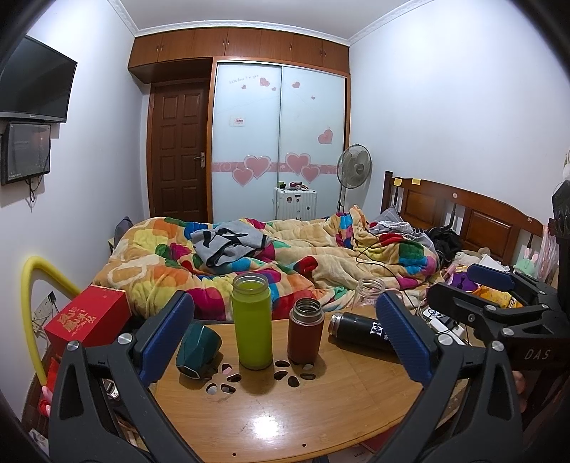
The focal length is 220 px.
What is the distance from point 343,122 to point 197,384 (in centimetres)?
265.7

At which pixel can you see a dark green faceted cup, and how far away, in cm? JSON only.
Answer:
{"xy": [198, 350], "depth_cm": 30.4}

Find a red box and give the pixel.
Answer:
[87, 317]

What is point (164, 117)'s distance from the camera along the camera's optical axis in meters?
2.27

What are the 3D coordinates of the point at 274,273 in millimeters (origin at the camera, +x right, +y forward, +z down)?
(-37, 757, 151)

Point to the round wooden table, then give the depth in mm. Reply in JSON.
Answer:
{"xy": [321, 410], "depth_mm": 258}

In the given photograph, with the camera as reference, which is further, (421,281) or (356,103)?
(356,103)

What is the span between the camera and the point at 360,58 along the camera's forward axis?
5.981 ft

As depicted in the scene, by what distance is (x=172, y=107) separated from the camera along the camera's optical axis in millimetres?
2252

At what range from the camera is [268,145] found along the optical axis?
220.4cm

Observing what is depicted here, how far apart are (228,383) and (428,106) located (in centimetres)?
189.0

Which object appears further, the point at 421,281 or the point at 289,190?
the point at 289,190

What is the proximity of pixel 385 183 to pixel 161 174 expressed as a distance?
8.679 feet

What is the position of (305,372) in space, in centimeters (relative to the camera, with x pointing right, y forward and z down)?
(3.6, 33.9, 26.1)

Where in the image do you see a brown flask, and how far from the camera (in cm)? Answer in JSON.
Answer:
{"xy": [305, 331], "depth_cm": 33.2}

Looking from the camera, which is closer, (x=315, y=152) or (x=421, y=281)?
(x=421, y=281)

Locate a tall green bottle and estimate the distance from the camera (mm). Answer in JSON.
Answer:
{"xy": [252, 319], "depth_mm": 308}

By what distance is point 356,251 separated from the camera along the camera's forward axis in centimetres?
103.3

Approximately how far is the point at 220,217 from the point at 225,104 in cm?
122.8

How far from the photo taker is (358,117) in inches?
82.83

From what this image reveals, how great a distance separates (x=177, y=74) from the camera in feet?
6.39

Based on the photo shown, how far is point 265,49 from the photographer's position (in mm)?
1779
